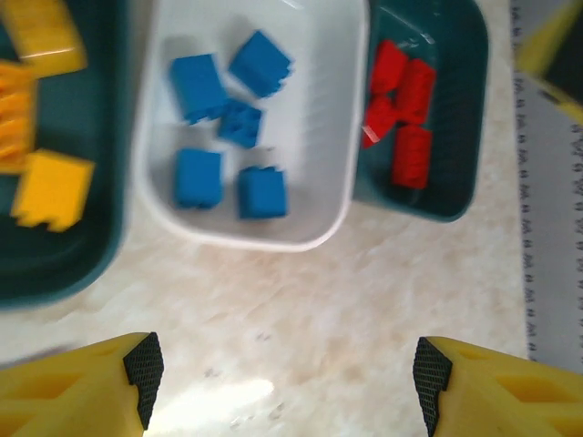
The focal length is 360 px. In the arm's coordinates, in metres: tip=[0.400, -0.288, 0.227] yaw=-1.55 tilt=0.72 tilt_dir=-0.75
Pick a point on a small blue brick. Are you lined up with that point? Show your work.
Small blue brick: pixel (240, 127)
Spot straight below the gripper: (143, 274)
Gap right in the image ≈ 0.065 m
Gap up in the image ≈ 0.117 m
Image right, in the arm's axes = (cos(yaw), sin(yaw)) = (cos(-1.55), sin(-1.55)) = (0.021, -1.000)
Image up, in the arm's axes = (-sin(yaw), cos(yaw)) = (1.000, 0.021)
Move = gap right × image right + gap up × image up = 0.065 × (0.021, -1.000) + 0.117 × (1.000, 0.021) = (0.118, -0.063) m
New position = tip + move = (0.400, -0.288) + (0.118, -0.063) = (0.518, -0.351) m
Distance to move = √(0.118² + (-0.063)²) = 0.134 m
Lined up (within 0.02 m)? 0.134 ≥ 0.02, so no
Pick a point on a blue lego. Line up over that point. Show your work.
Blue lego: pixel (201, 95)
Spot straight below the gripper: (143, 274)
Gap right in the image ≈ 0.031 m
Gap up in the image ≈ 0.133 m
Image right, in the arm's axes = (cos(yaw), sin(yaw)) = (cos(-1.55), sin(-1.55)) = (0.021, -1.000)
Image up, in the arm's axes = (-sin(yaw), cos(yaw)) = (1.000, 0.021)
Move = gap right × image right + gap up × image up = 0.031 × (0.021, -1.000) + 0.133 × (1.000, 0.021) = (0.134, -0.028) m
New position = tip + move = (0.400, -0.288) + (0.134, -0.028) = (0.534, -0.316) m
Distance to move = √(0.134² + (-0.028)²) = 0.137 m
Lined up before the move (within 0.02 m)? 0.137 ≥ 0.02, so no
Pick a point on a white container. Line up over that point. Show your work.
White container: pixel (311, 136)
Spot straight below the gripper: (143, 274)
Gap right in the image ≈ 0.141 m
Gap up in the image ≈ 0.123 m
Image right, in the arm's axes = (cos(yaw), sin(yaw)) = (cos(-1.55), sin(-1.55)) = (0.021, -1.000)
Image up, in the arm's axes = (-sin(yaw), cos(yaw)) = (1.000, 0.021)
Move = gap right × image right + gap up × image up = 0.141 × (0.021, -1.000) + 0.123 × (1.000, 0.021) = (0.126, -0.138) m
New position = tip + move = (0.400, -0.288) + (0.126, -0.138) = (0.526, -0.426) m
Distance to move = √(0.126² + (-0.138)²) = 0.187 m
Lined up before the move (within 0.02 m)? 0.187 ≥ 0.02, so no
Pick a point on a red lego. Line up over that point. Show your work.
Red lego: pixel (412, 155)
Spot straight below the gripper: (143, 274)
Gap right in the image ≈ 0.267 m
Gap up in the image ≈ 0.118 m
Image right, in the arm's axes = (cos(yaw), sin(yaw)) = (cos(-1.55), sin(-1.55)) = (0.021, -1.000)
Image up, in the arm's axes = (-sin(yaw), cos(yaw)) = (1.000, 0.021)
Move = gap right × image right + gap up × image up = 0.267 × (0.021, -1.000) + 0.118 × (1.000, 0.021) = (0.124, -0.265) m
New position = tip + move = (0.400, -0.288) + (0.124, -0.265) = (0.524, -0.553) m
Distance to move = √(0.124² + (-0.265)²) = 0.293 m
Lined up before the move (within 0.02 m)? 0.293 ≥ 0.02, so no
